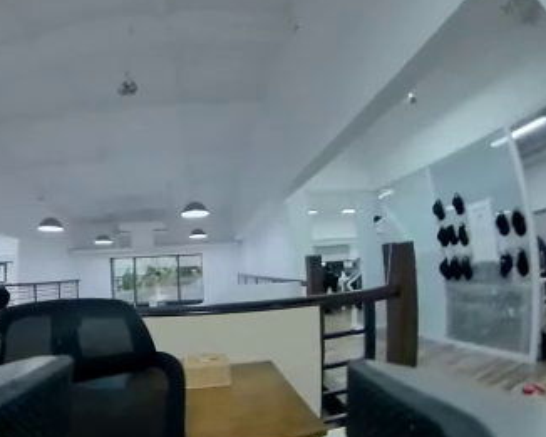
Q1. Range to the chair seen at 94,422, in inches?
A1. It's about 13.1 in away.

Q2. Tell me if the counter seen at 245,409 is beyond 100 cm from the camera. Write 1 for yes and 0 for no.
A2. 0

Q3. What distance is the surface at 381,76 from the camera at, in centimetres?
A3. Close to 145.4 cm.

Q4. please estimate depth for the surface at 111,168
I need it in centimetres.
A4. I'd estimate 453.8 cm.

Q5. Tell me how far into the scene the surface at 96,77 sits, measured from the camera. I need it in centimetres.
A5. It's 242.0 cm away.

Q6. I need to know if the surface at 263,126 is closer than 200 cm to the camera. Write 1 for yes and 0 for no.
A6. 0

